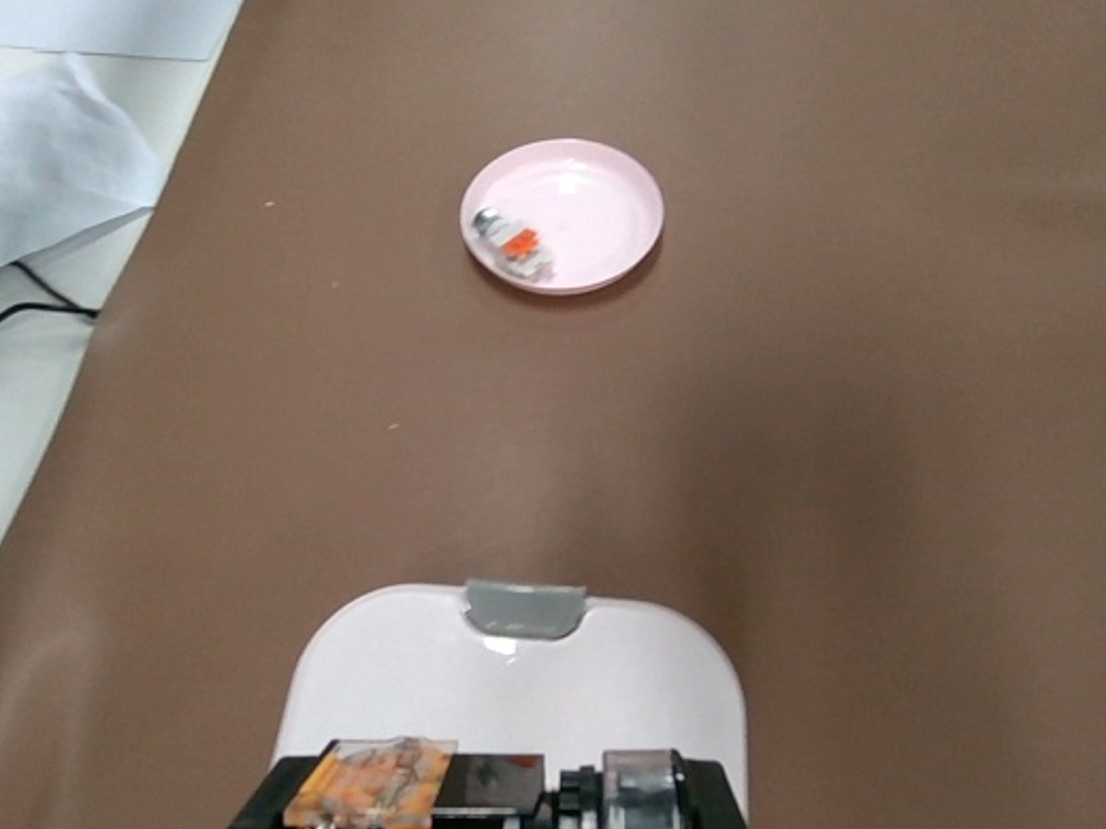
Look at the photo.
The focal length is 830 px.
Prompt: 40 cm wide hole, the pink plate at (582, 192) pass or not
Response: Yes.

